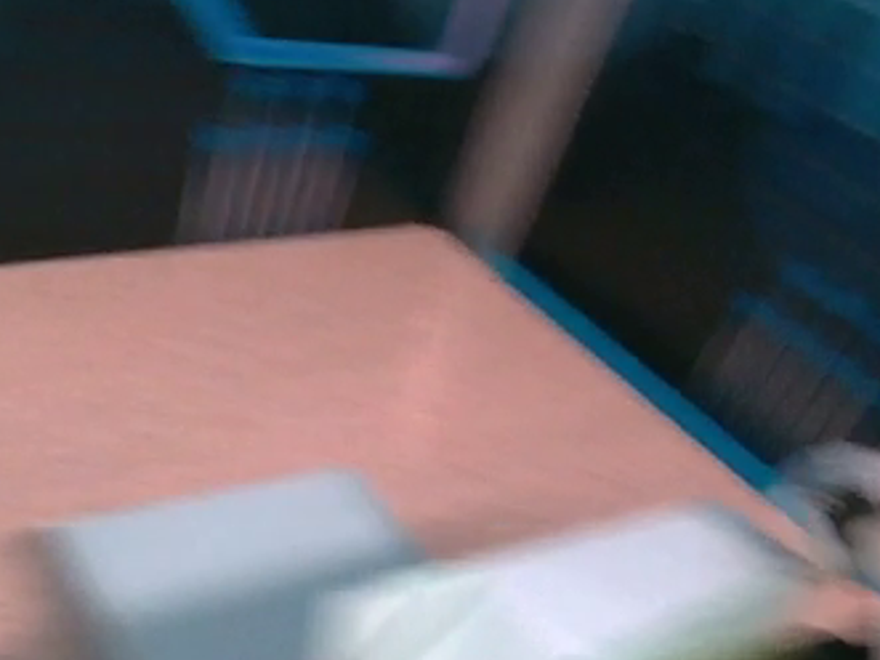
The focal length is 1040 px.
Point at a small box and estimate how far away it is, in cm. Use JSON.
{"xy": [198, 592], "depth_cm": 43.8}
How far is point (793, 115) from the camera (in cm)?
72.8
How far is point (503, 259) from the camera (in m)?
0.92
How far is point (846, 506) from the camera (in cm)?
32.7
